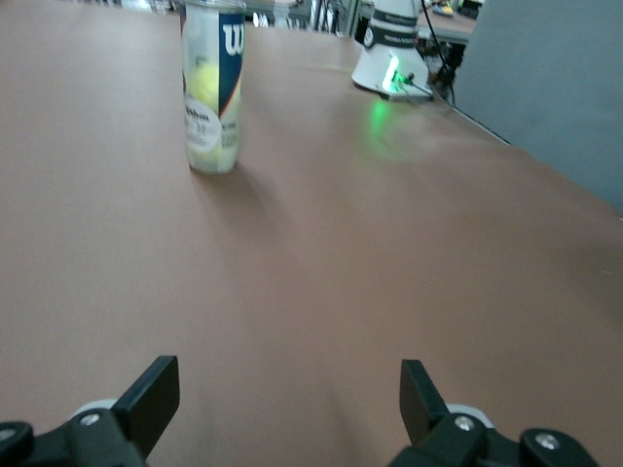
Depth of the yellow tennis ball from the viewer (cm)?
Answer: 44.9 centimetres
Let me know whether the yellow tennis ball exceeds 9 centimetres in width. Answer yes or no.
Answer: no
What's the as-the-crow-flies distance from the can at column 212, row 23 to the yellow tennis ball at column 204, row 80 (cm)?
Answer: 6.2 centimetres
